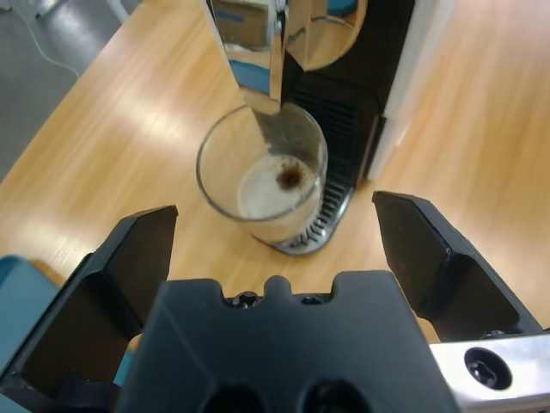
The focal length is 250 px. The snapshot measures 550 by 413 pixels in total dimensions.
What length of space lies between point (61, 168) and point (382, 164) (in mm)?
359

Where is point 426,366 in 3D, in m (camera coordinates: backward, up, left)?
(-0.043, -0.024, -0.025)

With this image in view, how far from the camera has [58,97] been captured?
1468mm

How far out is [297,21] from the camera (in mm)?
85

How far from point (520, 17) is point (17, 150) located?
2.117m

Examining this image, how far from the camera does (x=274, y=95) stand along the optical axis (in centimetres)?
10.1

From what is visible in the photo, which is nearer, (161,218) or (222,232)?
(161,218)

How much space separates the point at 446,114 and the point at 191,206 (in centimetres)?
26.1

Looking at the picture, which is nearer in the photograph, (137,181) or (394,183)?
(394,183)

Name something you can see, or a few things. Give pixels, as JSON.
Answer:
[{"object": "clear glass", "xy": [262, 172]}, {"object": "coffee", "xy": [277, 187]}]

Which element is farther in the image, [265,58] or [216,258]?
[216,258]

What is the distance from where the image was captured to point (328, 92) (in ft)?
0.420

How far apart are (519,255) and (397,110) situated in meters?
0.168

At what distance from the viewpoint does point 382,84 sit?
10.9 cm

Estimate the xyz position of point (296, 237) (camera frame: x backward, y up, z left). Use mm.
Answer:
(-202, -12, -13)

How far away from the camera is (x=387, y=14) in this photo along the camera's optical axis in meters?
0.083

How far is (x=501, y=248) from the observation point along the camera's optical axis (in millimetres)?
199

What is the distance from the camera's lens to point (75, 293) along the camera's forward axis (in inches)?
2.63
